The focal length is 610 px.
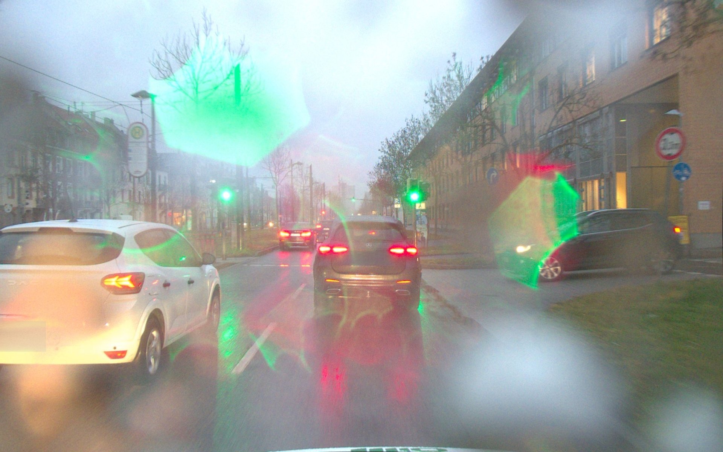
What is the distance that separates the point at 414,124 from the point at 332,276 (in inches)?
1505

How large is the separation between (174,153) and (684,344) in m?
13.1

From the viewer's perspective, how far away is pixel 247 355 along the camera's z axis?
23.4 feet

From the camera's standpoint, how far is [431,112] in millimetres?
21492

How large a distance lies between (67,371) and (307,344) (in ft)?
16.1

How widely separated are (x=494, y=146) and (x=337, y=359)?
11.7m

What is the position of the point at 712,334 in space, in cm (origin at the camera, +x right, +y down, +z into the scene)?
(396, 122, 697)

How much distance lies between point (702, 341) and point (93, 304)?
612cm

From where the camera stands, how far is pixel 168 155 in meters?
16.1

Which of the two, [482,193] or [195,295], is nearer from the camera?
[195,295]

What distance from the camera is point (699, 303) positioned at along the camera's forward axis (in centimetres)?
895

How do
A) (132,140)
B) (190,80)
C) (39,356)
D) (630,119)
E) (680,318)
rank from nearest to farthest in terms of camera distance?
(39,356), (680,318), (630,119), (132,140), (190,80)

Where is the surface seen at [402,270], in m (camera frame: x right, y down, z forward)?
(0.56, 0.73, 9.68)

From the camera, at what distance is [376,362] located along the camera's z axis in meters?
9.49

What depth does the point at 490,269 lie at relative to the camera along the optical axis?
19.4 metres

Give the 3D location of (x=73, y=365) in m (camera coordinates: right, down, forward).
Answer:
(-2.26, 1.05, 4.69)

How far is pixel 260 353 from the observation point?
7.13 metres

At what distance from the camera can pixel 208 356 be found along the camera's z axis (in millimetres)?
6842

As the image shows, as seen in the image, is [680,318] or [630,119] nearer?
[680,318]

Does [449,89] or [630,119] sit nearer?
[630,119]

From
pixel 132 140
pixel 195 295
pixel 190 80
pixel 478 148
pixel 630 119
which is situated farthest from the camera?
pixel 190 80

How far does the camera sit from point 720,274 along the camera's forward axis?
1084 cm

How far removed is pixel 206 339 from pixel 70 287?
2.94 meters
